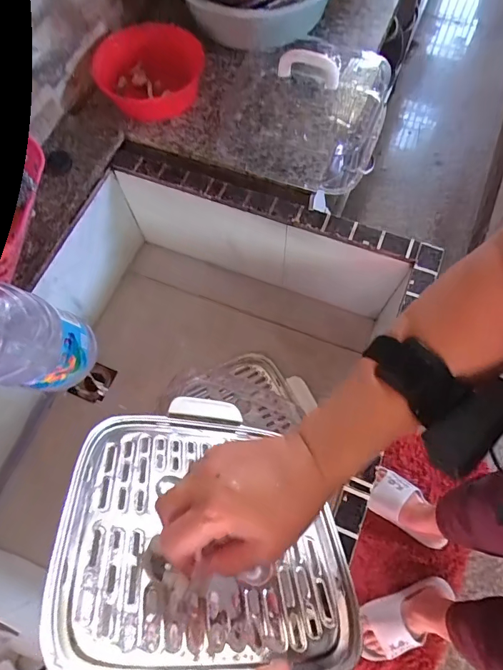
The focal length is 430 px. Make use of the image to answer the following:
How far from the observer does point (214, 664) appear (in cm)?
27.5

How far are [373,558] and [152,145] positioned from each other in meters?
1.069

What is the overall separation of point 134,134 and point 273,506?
2.043 ft

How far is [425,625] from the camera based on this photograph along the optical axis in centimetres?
94.2

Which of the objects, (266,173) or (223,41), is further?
(223,41)

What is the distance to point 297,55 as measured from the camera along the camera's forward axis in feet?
1.888

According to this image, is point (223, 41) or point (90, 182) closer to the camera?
point (90, 182)

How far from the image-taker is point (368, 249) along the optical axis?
0.614 m

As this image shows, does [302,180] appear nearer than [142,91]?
Yes

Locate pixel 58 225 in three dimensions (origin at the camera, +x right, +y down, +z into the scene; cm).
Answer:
(-27.4, -15.5, 61.0)

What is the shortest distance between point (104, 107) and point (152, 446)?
57.2 cm

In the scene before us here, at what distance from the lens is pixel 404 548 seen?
1.098 meters

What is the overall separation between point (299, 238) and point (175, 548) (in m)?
0.482

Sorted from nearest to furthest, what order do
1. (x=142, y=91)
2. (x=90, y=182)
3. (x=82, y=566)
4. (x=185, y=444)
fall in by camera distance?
(x=82, y=566) < (x=185, y=444) < (x=90, y=182) < (x=142, y=91)

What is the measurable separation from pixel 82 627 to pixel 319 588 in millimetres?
174

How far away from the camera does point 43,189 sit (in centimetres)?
60.3

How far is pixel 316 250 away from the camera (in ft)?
2.182

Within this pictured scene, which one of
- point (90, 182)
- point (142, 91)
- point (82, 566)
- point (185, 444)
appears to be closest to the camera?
point (82, 566)

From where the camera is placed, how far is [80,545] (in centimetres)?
30.8

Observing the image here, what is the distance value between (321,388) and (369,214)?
95.4 centimetres

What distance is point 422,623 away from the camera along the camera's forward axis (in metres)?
0.945

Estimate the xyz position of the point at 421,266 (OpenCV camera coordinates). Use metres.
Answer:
(0.233, -0.094, 0.590)

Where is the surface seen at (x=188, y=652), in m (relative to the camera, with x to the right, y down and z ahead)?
(-0.040, 0.204, 0.277)
